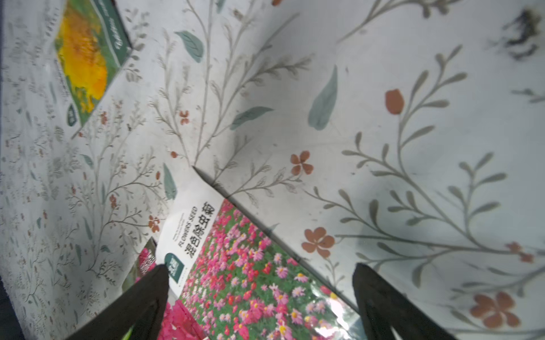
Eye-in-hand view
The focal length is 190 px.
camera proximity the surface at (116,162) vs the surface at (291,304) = surface at (291,304)
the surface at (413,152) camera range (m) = 0.09
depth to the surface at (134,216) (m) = 0.21
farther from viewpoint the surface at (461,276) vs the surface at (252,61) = surface at (252,61)
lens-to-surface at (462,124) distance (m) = 0.08
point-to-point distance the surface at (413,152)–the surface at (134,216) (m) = 0.25
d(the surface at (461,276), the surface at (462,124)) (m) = 0.07
